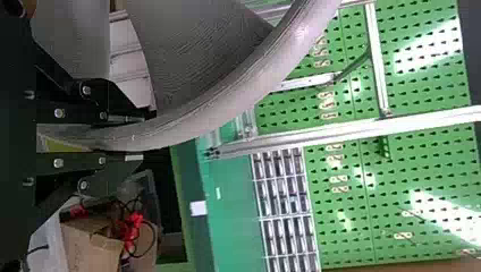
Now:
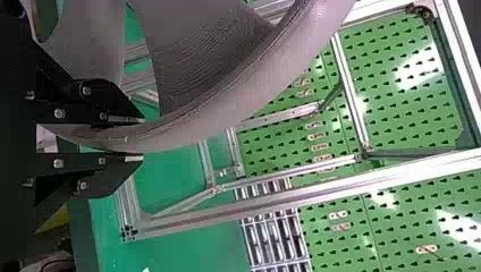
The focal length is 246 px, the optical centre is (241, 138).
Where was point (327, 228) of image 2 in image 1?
[327, 190]
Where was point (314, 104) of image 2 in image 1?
[330, 75]
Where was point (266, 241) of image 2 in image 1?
[274, 196]
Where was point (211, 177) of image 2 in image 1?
[241, 130]
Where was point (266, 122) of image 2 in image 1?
[282, 88]
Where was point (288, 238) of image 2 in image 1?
[295, 194]
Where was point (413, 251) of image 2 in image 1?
[400, 214]
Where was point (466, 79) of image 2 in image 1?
out of view
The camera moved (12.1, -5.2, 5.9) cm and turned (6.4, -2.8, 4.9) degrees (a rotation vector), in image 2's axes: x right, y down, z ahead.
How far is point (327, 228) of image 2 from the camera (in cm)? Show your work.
In image 1: (327, 190)
Lens distortion: small
With the camera's turn undone = (327, 190) rotated by (-6.4, 2.8, -4.9) degrees = (349, 212)
Disparity in x = 349 − 327 = 22 px
Pixels from centre = 349 − 241 = 108 px
Depth = (focal length × move right − pixels from centre × move ahead) ÷ disparity = (246 × 12.1 − 108 × 5.9) ÷ 22 = (2976.6 − 637.2) ÷ 22 = 2339.4 ÷ 22 = 106.3 cm
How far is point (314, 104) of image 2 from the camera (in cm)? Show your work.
In image 1: (330, 75)
Lens distortion: small
With the camera's turn undone = (330, 75) rotated by (-6.4, 2.8, -4.9) degrees = (337, 95)
Disparity in x = 337 − 314 = 23 px
Pixels from centre = 337 − 241 = 96 px
Depth = (focal length × move right − pixels from centre × move ahead) ÷ disparity = (246 × 12.1 − 96 × 5.9) ÷ 23 = (2976.6 − 566.4) ÷ 23 = 2410.2 ÷ 23 = 104.8 cm
